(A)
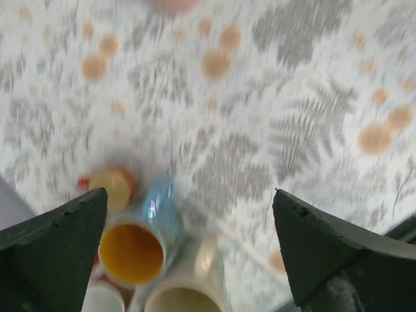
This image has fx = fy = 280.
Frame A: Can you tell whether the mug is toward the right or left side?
left

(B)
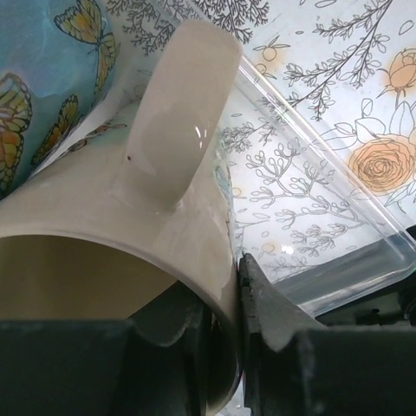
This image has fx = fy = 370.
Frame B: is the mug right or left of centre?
left

